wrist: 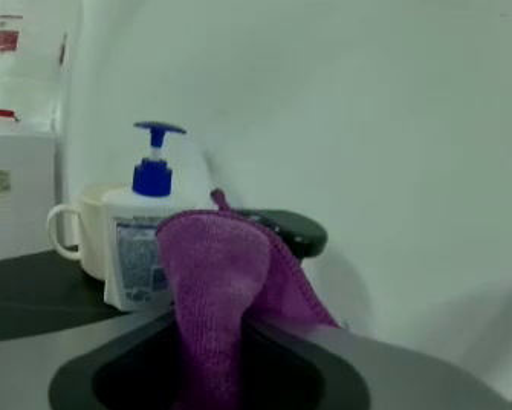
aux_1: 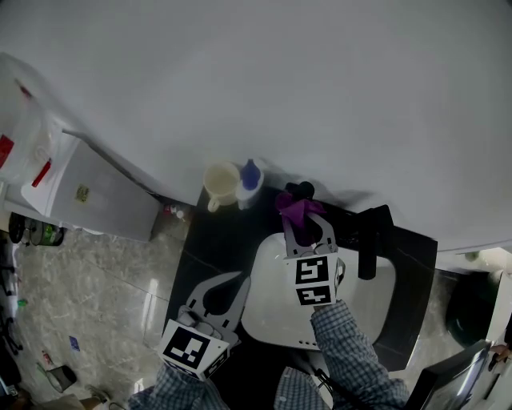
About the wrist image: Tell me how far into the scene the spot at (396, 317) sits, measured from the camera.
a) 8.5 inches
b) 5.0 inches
b
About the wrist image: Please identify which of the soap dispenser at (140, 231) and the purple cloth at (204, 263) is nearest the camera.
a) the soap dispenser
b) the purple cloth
b
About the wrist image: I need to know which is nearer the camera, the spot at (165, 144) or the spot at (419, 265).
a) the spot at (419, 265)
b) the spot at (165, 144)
a
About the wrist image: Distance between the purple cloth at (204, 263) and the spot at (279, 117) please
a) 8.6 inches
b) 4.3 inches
b
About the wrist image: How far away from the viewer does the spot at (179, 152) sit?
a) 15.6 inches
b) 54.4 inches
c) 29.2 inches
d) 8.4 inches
d
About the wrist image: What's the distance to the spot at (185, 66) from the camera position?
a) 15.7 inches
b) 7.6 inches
b
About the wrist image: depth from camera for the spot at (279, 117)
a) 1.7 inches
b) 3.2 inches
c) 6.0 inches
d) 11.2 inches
c
